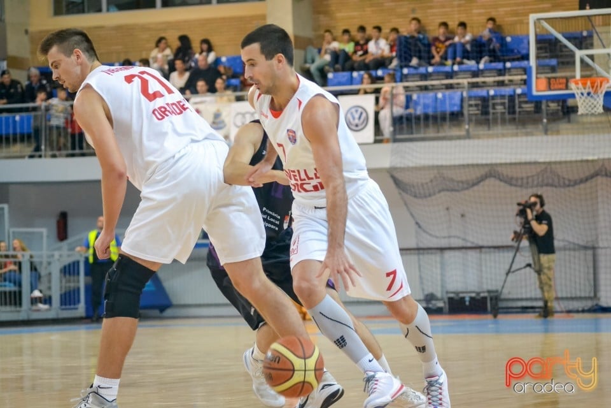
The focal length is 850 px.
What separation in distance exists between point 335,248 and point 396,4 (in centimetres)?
1900

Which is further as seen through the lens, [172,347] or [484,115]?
[484,115]

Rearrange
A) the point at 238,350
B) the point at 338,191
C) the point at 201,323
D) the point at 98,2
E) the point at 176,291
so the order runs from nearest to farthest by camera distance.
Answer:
1. the point at 338,191
2. the point at 238,350
3. the point at 201,323
4. the point at 176,291
5. the point at 98,2

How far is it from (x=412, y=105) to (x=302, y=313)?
494 centimetres

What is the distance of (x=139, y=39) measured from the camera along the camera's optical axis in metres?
24.2

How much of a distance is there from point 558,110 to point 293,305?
1293 cm

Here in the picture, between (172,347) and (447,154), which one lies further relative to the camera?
(447,154)

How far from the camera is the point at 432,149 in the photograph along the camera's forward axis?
1698cm

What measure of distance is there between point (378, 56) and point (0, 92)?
360 inches

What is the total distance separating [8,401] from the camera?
5.88 metres

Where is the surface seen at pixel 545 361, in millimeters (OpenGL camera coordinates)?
(2055, -1347, -7285)

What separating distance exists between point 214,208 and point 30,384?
2.98 m

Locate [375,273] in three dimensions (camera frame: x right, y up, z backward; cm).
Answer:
(39, -39, -475)

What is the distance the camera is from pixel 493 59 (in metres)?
18.6

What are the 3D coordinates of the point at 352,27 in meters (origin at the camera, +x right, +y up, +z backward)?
(1.24, 4.69, -22.61)

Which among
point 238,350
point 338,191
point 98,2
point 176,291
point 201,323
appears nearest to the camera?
point 338,191

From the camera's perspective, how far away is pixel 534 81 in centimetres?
1458

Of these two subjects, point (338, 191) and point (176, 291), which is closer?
point (338, 191)

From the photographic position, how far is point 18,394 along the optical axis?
247 inches

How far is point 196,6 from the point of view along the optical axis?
2386 centimetres

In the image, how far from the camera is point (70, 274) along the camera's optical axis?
18266 millimetres

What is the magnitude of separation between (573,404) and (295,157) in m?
2.21

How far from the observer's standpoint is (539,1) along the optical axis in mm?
20859
